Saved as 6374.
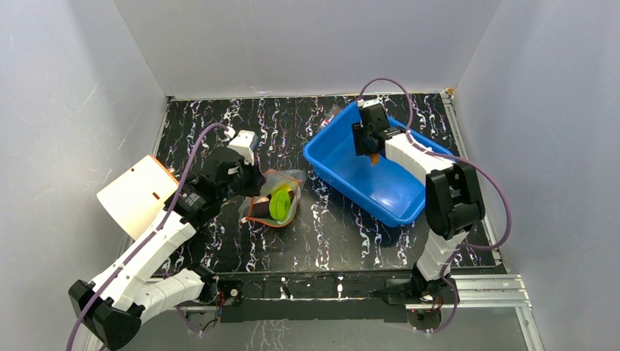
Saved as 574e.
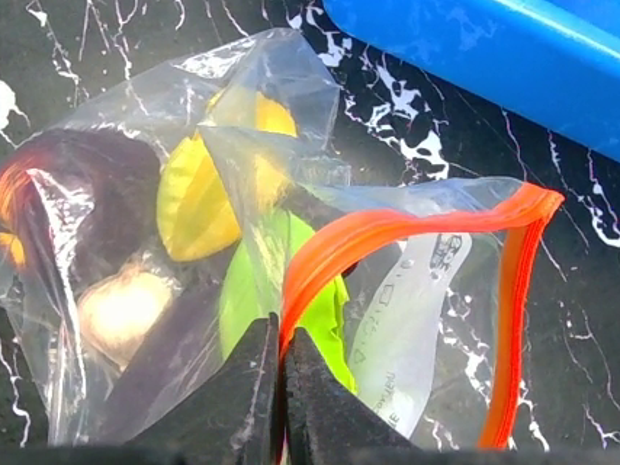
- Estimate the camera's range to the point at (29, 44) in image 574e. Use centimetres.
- 34.0 cm
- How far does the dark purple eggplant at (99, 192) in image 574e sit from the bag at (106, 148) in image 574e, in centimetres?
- 2.5 cm
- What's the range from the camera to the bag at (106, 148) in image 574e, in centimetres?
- 33.2 cm
